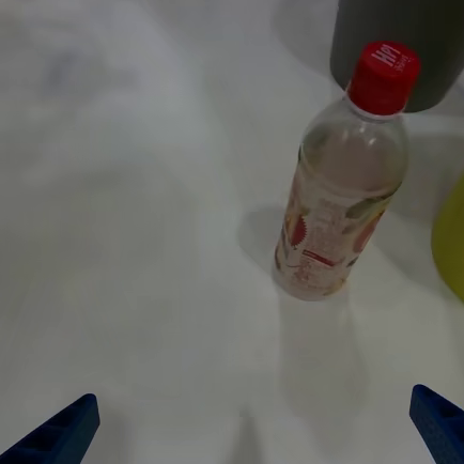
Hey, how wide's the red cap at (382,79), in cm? 3.0
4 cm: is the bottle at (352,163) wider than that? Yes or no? Yes
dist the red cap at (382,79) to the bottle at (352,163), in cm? 4.7
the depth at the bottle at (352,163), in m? 0.236
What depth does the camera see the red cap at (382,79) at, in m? 0.202
